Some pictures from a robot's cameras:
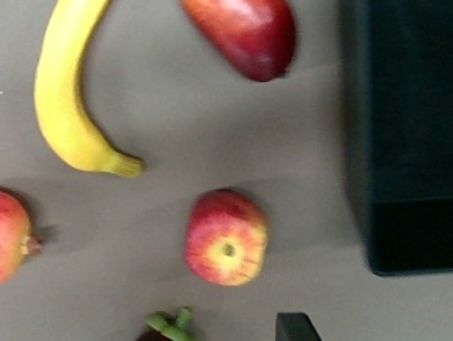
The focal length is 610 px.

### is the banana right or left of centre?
left

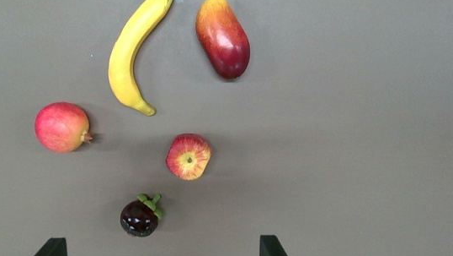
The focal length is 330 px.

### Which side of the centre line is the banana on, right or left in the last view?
left

